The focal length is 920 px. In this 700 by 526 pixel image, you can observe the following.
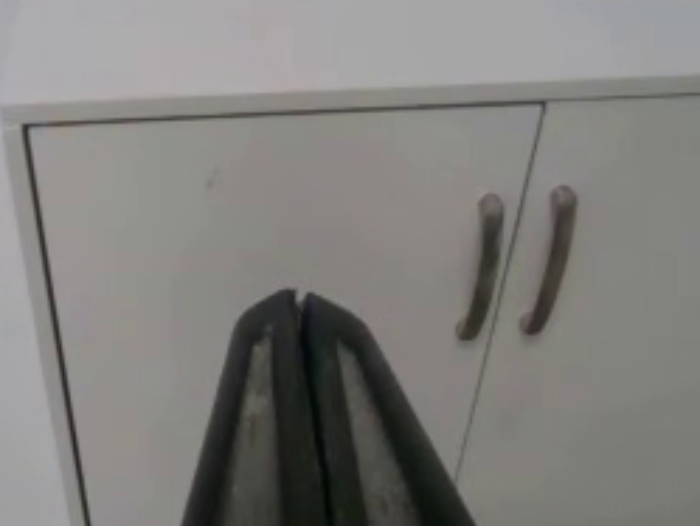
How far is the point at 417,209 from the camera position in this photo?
430 mm

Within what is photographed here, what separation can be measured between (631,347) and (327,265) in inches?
7.01

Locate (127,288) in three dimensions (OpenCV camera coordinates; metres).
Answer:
(-0.102, 0.011, 0.415)

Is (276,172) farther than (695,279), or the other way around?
(695,279)

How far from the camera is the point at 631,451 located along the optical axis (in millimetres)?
559

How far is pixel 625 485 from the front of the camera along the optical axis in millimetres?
576

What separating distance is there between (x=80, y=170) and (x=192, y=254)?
65 mm

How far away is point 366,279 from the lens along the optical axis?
44.7 centimetres

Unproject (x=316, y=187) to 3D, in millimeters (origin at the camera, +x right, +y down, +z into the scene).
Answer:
(-16, -32, 410)

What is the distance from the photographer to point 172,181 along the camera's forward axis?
0.389m

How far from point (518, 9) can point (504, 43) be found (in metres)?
0.046

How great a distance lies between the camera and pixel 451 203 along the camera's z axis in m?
0.433

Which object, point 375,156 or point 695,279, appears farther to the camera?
point 695,279

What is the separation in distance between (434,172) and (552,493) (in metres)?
0.249

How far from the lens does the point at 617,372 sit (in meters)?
0.518

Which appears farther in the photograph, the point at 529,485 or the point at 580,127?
the point at 529,485

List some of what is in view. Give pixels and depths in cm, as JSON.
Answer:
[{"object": "cabinet", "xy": [454, 15], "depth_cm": 45.8}]

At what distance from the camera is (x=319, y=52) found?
1.358 ft
